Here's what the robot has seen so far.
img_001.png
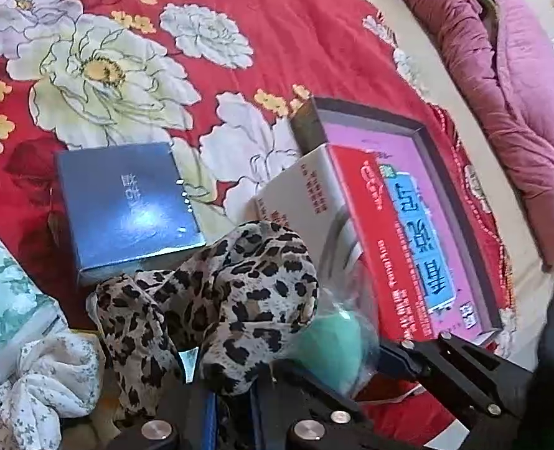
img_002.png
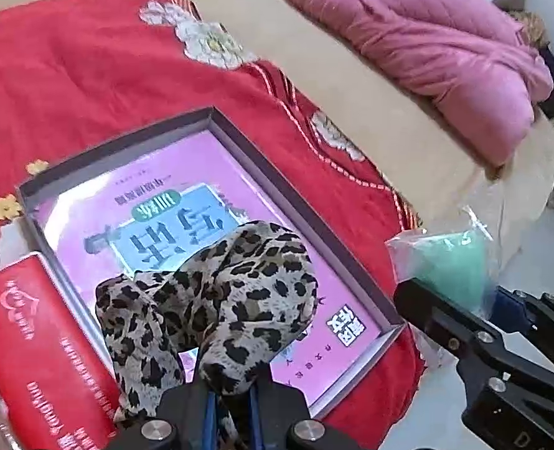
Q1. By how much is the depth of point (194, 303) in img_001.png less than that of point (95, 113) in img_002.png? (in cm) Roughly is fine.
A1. 26 centimeters.

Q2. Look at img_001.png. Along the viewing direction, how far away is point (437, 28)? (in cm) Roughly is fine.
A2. Roughly 88 centimeters.

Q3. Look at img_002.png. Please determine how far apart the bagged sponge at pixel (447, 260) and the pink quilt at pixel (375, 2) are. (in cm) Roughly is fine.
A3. Roughly 64 centimeters.

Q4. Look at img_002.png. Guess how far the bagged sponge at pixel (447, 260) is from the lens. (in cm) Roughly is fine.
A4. Roughly 16 centimeters.

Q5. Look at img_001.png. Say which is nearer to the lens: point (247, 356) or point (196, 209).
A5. Point (247, 356).

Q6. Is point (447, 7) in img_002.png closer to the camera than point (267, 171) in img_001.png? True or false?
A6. False.

